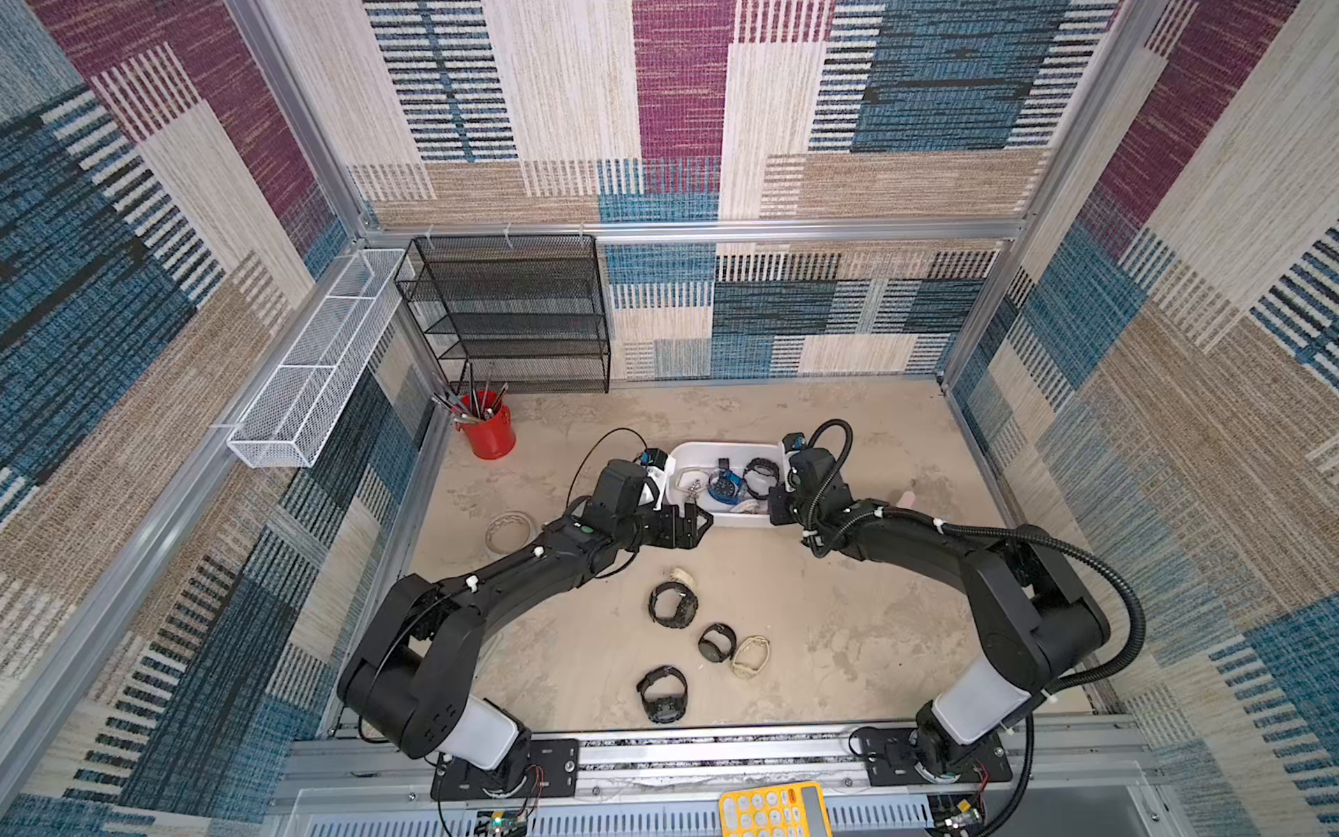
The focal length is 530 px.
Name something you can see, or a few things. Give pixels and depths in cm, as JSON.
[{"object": "black rugged digital watch", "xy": [759, 465], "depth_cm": 102.4}, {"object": "black slim band watch", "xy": [717, 642], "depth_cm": 86.6}, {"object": "beige strap steel watch", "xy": [681, 575], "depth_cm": 88.6}, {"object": "large black sport watch", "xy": [686, 612], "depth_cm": 85.6}, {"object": "translucent blue watch", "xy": [729, 487], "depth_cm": 103.7}, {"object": "black corrugated cable", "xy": [1036, 536], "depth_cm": 50.7}]
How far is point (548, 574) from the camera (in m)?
0.569
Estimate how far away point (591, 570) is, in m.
0.650
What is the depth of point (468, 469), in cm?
109.3
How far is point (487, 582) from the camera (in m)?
0.516
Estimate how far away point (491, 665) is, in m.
0.844
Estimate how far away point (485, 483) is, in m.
1.065
